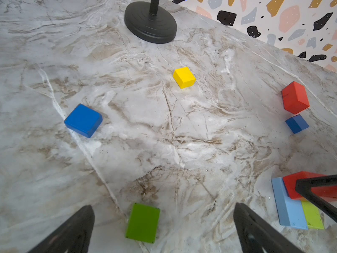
Find out if the green block @ <142, 222> is farther than 340 mm from the camera
Reply YES or NO.

NO

the camera and the point at <49, 52> more than 400 mm apart? Reply YES or NO.

NO

distance camera the point at <194, 11>
I need it in millimeters. A rough figure will do.

448 mm

Which sits closer to the camera, the point at <145, 15> or the point at <191, 148>, in this frame?

the point at <191, 148>

Depth of the point at <176, 157> from the viewer, in millimeters? A rough figure will do.

198 mm

